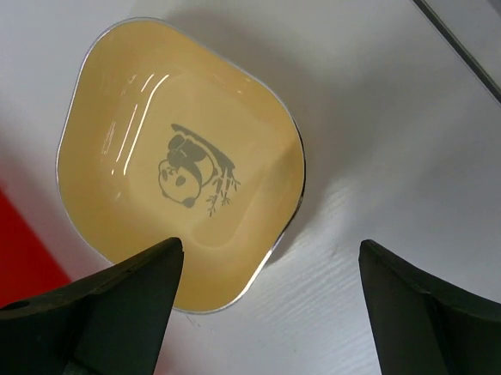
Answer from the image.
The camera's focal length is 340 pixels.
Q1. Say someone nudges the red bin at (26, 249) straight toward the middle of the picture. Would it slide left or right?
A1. Right

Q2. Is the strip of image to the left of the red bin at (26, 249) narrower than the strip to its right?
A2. Yes

